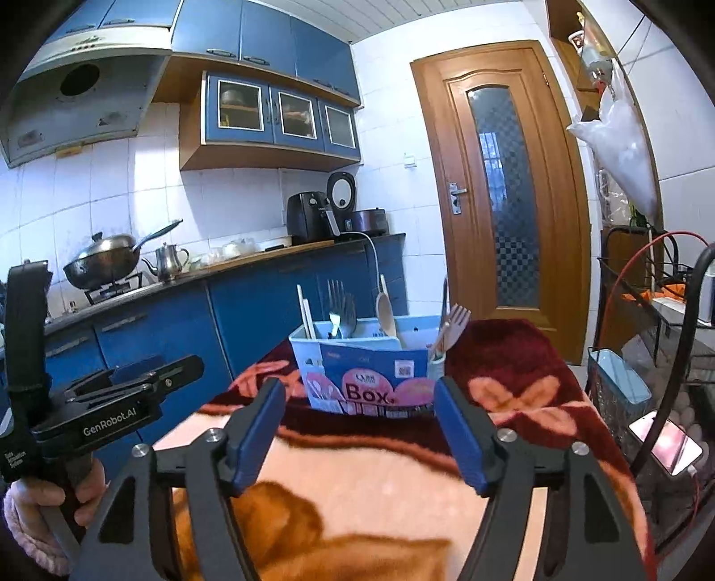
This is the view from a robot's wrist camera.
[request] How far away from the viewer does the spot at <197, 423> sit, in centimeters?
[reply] Approximately 34.1 cm
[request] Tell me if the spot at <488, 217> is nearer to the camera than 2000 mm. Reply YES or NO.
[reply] YES
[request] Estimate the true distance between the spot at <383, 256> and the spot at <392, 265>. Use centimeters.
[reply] Approximately 11.1 cm
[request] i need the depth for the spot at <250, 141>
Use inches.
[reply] Approximately 38.7 in
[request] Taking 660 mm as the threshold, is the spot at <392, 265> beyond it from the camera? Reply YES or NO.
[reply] YES
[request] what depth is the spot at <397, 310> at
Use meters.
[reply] Approximately 1.672 m
